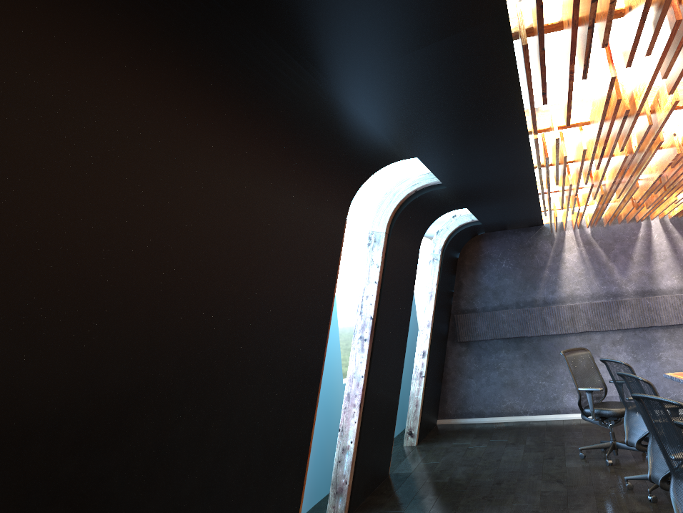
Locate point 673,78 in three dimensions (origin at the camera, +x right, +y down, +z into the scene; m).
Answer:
(1.81, -0.96, 3.31)

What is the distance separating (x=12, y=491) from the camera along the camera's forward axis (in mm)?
2289

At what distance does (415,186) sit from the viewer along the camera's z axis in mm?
6373

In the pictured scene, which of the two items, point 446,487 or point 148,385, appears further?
point 446,487

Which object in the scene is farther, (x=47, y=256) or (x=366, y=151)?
(x=366, y=151)

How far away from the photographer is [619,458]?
25.3 ft

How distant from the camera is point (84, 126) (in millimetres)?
2245

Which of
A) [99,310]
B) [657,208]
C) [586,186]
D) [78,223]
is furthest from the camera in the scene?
[657,208]

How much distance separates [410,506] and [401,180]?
3.20 meters

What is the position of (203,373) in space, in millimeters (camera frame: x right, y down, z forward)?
(-715, 595, 3376)

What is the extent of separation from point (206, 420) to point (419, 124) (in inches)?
86.7

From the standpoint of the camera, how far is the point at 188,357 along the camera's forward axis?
321 cm

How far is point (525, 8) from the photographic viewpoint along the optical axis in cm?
287

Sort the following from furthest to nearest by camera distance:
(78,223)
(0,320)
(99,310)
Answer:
1. (99,310)
2. (78,223)
3. (0,320)

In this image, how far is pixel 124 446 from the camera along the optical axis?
112 inches

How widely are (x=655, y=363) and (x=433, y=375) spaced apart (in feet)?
11.3

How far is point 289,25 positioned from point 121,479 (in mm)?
2067

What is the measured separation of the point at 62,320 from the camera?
2343 mm

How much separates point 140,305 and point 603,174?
14.9 ft

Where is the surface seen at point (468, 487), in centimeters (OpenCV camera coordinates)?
(134, 241, 712)

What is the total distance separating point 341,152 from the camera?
14.2 ft

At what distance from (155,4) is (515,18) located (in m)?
1.70

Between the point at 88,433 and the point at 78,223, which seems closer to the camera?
the point at 78,223
